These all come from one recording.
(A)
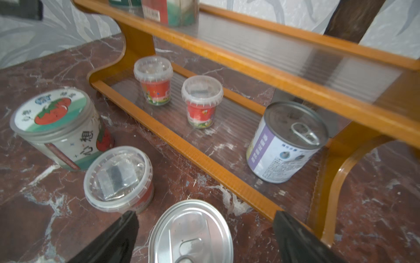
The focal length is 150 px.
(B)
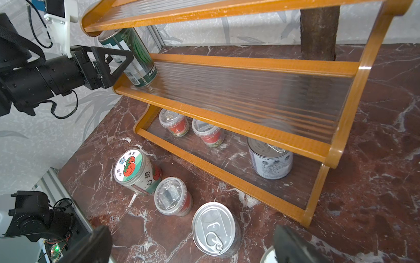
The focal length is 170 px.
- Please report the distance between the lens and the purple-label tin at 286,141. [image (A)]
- around 0.162 m
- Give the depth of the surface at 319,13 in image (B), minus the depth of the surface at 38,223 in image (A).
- 0.111 m
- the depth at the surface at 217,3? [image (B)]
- around 0.180 m
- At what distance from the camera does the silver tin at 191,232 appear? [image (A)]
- around 0.141 m
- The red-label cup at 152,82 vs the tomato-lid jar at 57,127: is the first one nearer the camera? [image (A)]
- no
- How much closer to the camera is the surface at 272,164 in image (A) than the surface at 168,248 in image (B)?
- 0.154 m
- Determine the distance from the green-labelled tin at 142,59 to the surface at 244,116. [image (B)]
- around 0.266 m
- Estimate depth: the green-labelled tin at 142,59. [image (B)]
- around 0.377 m
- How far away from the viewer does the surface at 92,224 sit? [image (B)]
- around 0.425 m
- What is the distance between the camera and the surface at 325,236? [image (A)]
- around 0.161 m
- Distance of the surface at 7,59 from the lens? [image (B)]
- around 0.222 m
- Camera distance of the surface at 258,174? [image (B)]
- around 0.350 m
